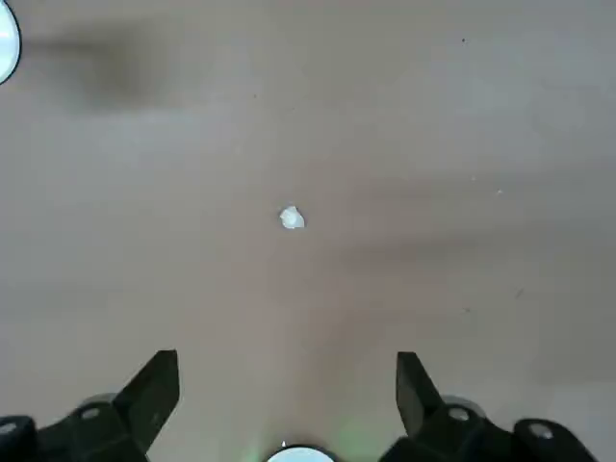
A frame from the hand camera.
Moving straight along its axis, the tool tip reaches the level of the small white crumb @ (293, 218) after 41.0 centimetres.
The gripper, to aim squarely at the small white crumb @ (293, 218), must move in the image up.
